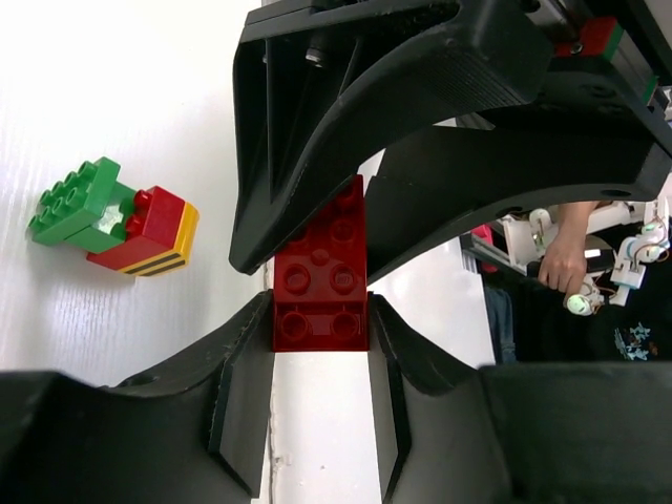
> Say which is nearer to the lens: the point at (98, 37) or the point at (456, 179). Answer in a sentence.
For the point at (98, 37) versus the point at (456, 179), closer to the camera is the point at (456, 179).
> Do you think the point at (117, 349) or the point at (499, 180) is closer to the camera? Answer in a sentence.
Out of the point at (117, 349) and the point at (499, 180), closest to the camera is the point at (499, 180).
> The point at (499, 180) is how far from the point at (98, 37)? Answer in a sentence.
Between the point at (98, 37) and the point at (499, 180), the distance is 29.2 cm.
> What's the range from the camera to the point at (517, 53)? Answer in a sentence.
The distance from the camera to the point at (517, 53) is 6.7 cm.
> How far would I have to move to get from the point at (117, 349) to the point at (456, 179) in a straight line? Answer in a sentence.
The point at (456, 179) lies at a distance from the point at (117, 349) of about 22.0 cm.
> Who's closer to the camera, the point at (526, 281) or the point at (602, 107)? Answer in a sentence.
Between the point at (526, 281) and the point at (602, 107), the one that comes first in depth is the point at (602, 107).
